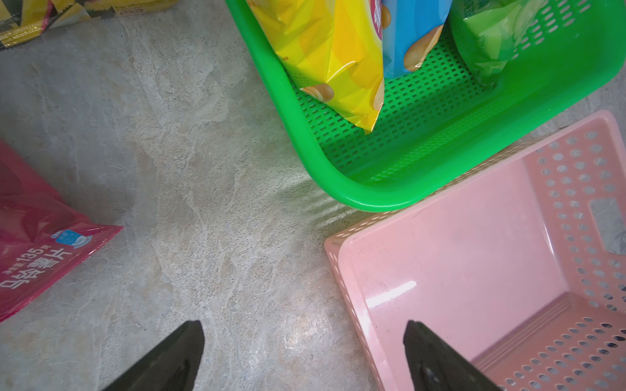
Q1. To aim the TCP right at the green bag near <490, 23>, is that up or down in the image?
A1. Up

Q2. From the wrist camera view, how far is the pink basket near <492, 262> from the fingertips? (Unit: cm)
A2. 30.9cm

Q3. What is the current distance between the fingertips and the magenta bag near <49, 237>? (Unit: cm)
A3. 18.2cm

Q4. Checking alignment with the green bag near <490, 23>: does the arm go left or right?
A4. Right

Q5. What forward distance along the tool axis separates the fingertips from the green bag near <490, 23>? (Unit: cm)
A5. 18.9cm

